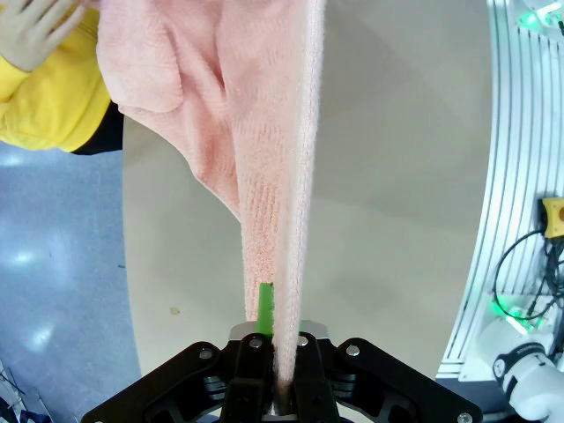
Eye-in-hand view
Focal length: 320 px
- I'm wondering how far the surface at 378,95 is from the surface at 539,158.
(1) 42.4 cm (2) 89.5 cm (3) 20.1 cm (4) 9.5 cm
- (1)
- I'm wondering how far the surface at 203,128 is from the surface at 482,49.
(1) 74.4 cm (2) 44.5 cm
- (2)
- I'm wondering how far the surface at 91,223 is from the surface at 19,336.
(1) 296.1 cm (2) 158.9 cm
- (2)
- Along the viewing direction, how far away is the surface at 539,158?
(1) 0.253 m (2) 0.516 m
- (2)
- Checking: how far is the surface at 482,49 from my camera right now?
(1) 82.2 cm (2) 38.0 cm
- (2)
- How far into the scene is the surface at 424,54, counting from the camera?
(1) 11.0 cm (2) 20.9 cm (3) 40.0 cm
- (3)
